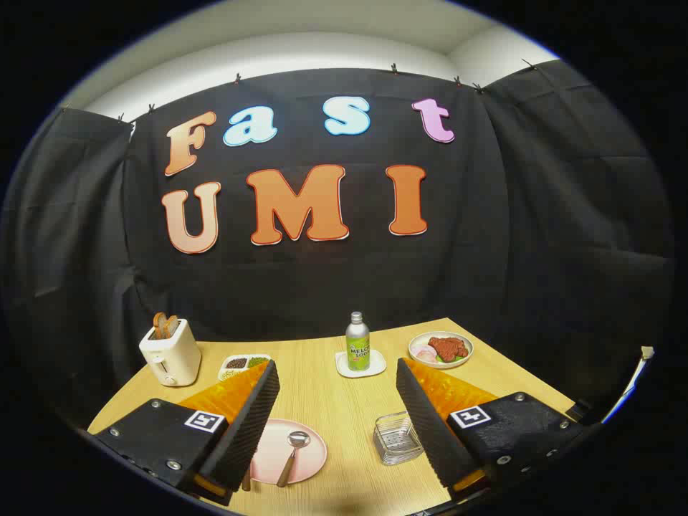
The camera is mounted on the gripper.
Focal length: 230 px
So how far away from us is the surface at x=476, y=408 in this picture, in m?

Its depth is about 0.064 meters.

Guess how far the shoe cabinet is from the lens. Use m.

I don't see the shoe cabinet anywhere in the frame.

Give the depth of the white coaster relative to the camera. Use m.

Roughly 0.577 meters.

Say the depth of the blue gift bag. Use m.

There isn't a blue gift bag in this view.

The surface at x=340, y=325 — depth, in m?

Looks like 0.875 meters.

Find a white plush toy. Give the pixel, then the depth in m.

I can't answer that: there isn't a white plush toy in the photo.

